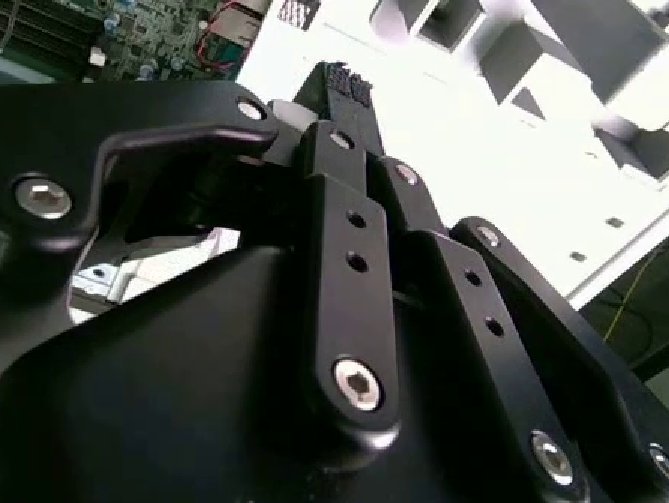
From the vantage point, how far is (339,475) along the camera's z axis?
0.070 metres

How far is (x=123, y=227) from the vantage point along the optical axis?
0.332 ft

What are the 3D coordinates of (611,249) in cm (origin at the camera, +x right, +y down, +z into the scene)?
(21.6, -0.2, 48.2)

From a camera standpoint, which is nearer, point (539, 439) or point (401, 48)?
point (539, 439)

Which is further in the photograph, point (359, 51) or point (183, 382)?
point (359, 51)

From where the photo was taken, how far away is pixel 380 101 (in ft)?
1.250

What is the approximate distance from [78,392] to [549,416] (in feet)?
0.206

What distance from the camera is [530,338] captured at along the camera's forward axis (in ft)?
0.390

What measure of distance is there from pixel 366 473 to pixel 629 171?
1.168 ft

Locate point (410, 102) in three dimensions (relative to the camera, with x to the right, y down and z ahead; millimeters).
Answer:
(48, -96, 383)

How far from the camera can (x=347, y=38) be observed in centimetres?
35.1

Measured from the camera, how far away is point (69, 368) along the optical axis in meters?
0.061

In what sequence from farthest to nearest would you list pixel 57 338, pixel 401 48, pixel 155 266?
1. pixel 401 48
2. pixel 155 266
3. pixel 57 338

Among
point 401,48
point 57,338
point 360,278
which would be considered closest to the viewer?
point 57,338

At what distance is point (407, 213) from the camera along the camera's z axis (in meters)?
0.122

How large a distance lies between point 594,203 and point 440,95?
0.507ft

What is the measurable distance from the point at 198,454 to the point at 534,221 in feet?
1.416

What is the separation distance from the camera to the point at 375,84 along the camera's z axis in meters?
0.373

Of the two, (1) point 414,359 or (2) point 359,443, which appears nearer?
(2) point 359,443

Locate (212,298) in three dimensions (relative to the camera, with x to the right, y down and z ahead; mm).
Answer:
(-17, 6, 80)

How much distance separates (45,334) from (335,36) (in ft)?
1.027

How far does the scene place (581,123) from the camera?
394mm

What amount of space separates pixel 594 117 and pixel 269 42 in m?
0.284
